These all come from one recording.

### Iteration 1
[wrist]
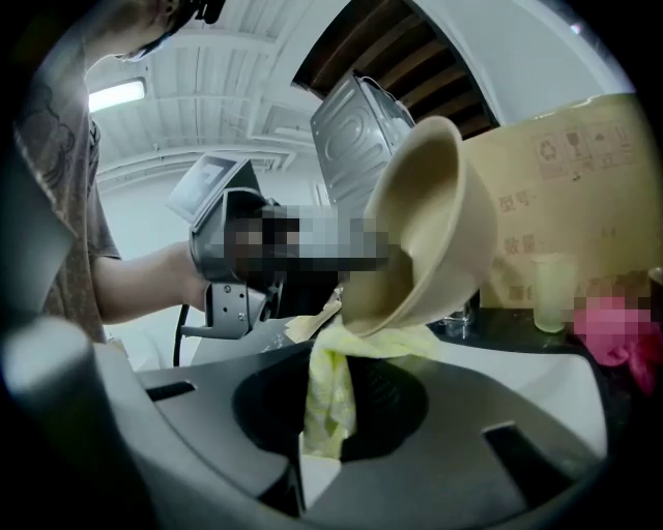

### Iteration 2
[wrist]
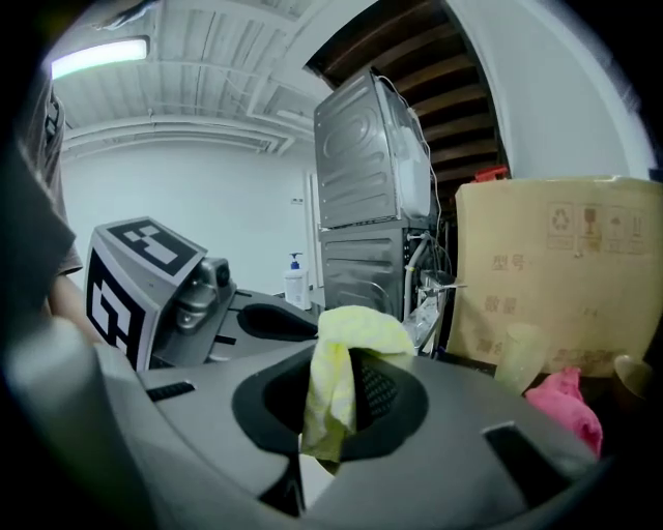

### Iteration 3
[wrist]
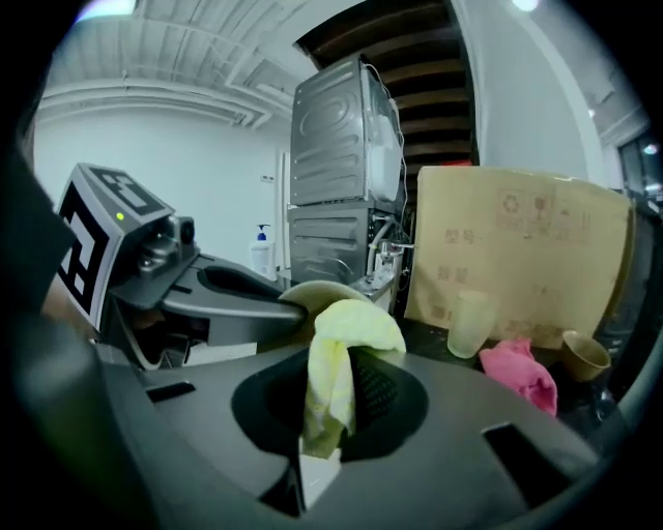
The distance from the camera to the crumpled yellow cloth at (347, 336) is 7.7cm.
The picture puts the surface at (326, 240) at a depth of 73.1cm.
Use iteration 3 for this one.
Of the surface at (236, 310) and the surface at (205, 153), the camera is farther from the surface at (205, 153).
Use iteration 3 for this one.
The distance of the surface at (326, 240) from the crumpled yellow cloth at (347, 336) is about 67.0cm.
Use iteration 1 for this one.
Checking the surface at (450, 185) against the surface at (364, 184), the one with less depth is the surface at (450, 185).
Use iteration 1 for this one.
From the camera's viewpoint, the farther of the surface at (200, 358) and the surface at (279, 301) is the surface at (200, 358).
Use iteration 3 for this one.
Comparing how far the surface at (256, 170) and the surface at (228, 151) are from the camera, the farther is the surface at (256, 170).
